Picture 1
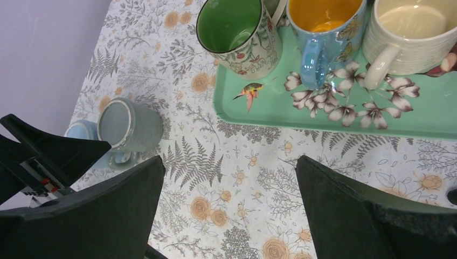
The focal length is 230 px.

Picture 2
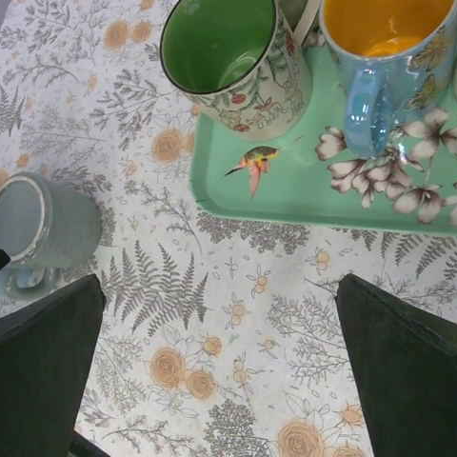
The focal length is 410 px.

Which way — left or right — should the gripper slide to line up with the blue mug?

right

